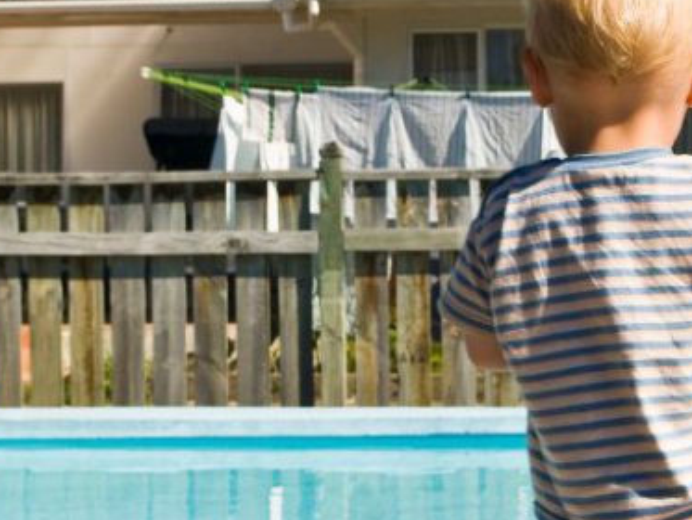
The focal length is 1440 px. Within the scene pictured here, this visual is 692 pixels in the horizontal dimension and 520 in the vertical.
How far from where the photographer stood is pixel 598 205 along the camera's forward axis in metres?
2.05

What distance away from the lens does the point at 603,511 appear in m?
2.04

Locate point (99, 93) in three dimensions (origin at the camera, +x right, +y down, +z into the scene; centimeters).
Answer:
(-267, -180, 1549)

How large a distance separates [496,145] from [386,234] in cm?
453

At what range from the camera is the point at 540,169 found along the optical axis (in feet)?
7.02

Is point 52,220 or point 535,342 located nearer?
point 535,342

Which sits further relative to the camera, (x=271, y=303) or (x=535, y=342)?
(x=271, y=303)

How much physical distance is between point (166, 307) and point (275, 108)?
4.49m

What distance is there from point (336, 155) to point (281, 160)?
421 cm

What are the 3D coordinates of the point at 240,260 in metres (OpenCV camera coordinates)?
(-0.52, 0.00, 7.08)

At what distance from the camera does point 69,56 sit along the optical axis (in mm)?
15566

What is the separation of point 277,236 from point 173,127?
6.21 meters

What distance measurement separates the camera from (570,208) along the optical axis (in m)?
2.07

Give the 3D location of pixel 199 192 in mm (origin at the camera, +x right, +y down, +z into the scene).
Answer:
(-731, -338, 7168)

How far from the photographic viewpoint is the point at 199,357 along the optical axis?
7.16 meters

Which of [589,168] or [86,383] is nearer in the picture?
[589,168]

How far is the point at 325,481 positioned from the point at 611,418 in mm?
4099

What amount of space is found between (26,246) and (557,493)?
209 inches

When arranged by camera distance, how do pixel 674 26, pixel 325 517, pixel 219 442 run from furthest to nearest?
pixel 219 442, pixel 325 517, pixel 674 26

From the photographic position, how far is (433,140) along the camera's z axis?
1149 cm

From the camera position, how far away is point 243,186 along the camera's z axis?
7.17 meters

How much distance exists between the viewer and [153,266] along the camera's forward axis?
711 cm

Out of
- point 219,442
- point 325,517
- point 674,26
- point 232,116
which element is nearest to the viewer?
point 674,26
